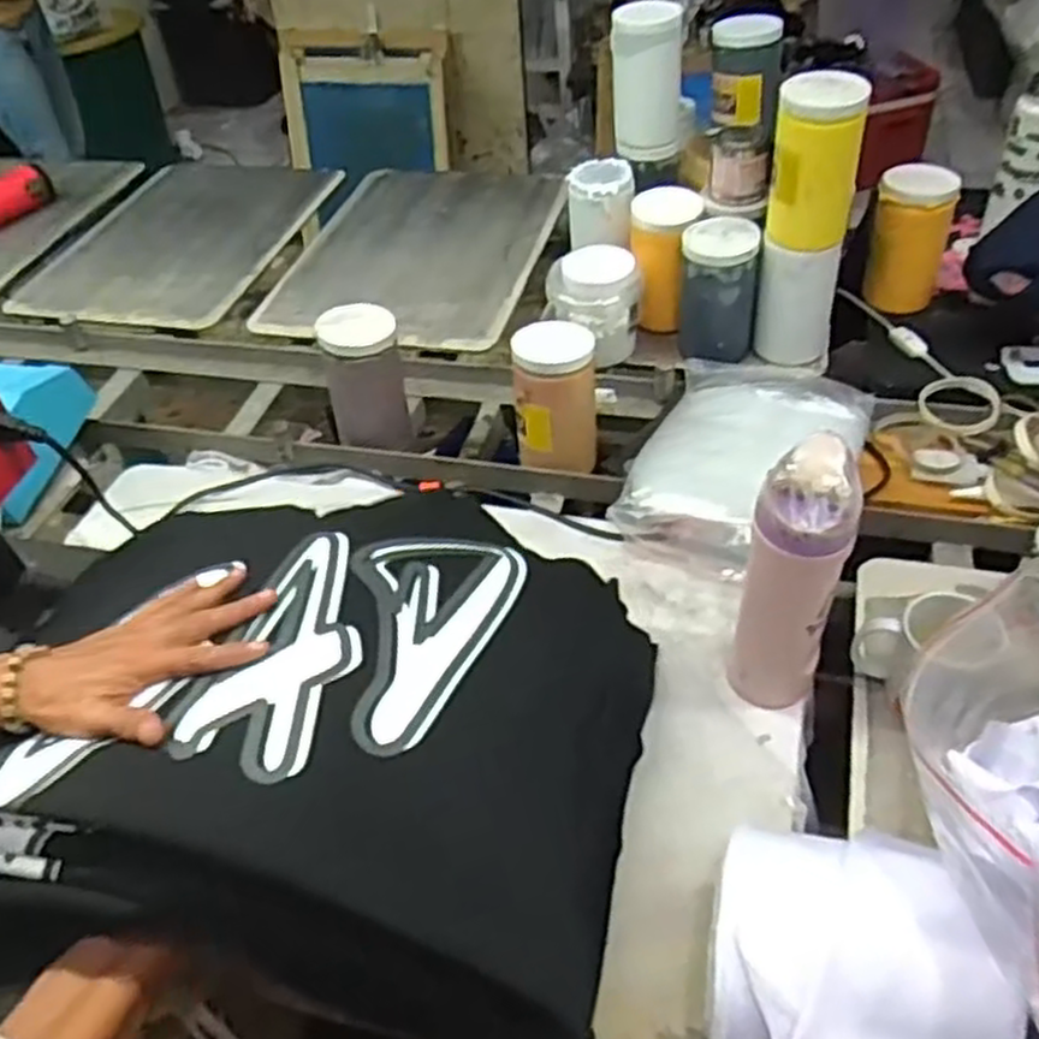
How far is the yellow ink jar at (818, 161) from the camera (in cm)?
105.8
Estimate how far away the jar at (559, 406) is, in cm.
108.3
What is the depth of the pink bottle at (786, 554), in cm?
78.9
